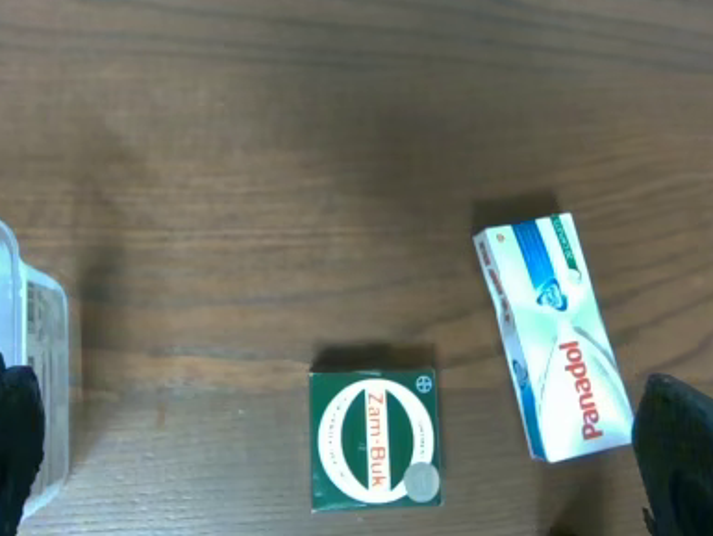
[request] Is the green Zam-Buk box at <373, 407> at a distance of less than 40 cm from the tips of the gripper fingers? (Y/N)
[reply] Y
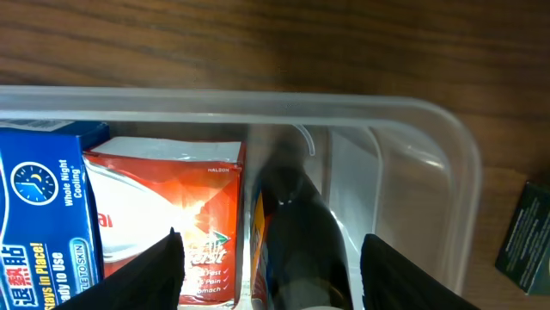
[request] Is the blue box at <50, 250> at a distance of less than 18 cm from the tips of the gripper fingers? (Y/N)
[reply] Y
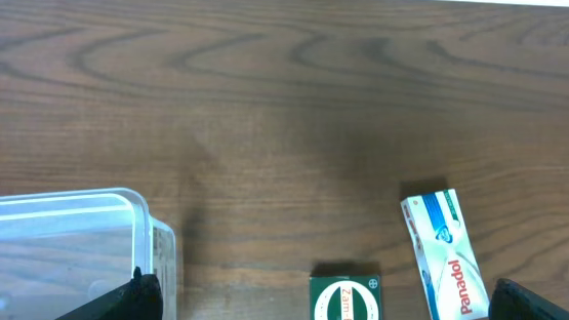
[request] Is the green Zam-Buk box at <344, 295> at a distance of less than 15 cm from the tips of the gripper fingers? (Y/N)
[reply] N
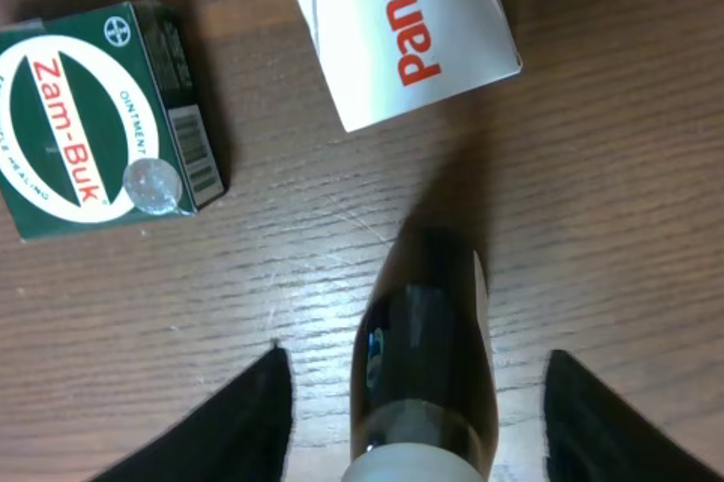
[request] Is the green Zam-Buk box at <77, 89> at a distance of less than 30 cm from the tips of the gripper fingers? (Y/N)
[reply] Y
